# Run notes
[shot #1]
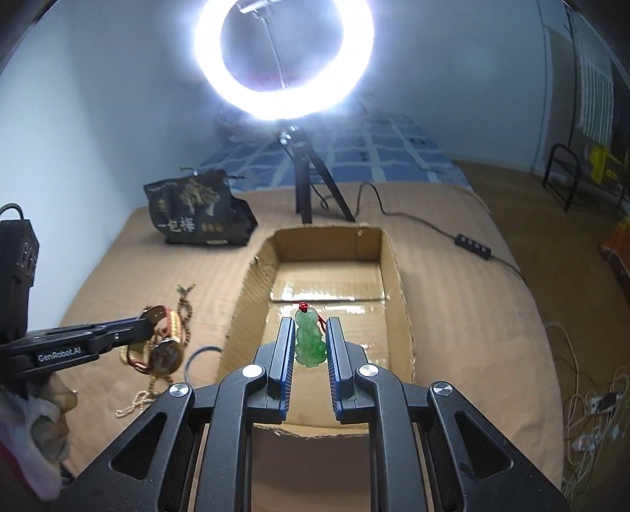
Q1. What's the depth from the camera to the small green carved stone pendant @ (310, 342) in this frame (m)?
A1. 0.12 metres

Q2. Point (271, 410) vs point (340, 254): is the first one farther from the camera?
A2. no

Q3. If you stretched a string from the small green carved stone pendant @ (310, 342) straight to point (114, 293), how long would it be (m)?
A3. 0.51 metres

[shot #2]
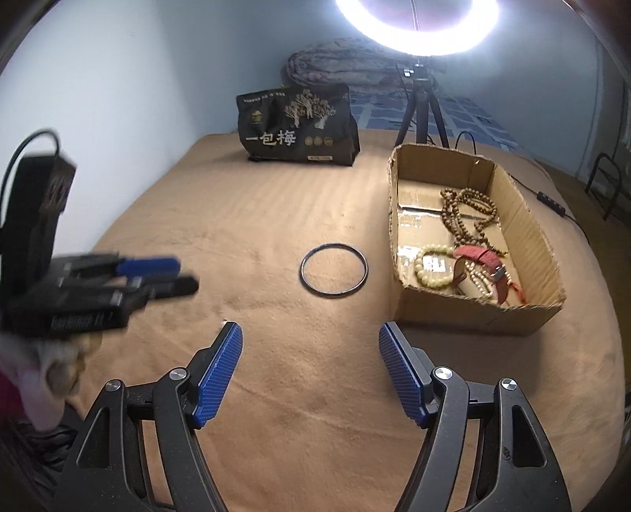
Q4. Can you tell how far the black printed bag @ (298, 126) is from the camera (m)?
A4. 0.39 metres

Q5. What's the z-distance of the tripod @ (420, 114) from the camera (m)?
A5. 0.31 metres

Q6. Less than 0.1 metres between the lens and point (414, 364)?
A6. yes

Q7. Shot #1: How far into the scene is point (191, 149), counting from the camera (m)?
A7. 0.88 metres

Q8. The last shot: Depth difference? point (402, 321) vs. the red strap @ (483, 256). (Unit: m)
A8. 0.04 metres

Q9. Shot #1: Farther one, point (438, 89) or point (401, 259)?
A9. point (438, 89)

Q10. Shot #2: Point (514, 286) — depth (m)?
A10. 0.19 metres

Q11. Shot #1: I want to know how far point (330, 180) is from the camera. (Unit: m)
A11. 0.39 metres

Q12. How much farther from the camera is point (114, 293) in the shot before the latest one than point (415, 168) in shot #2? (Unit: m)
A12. 0.07 metres

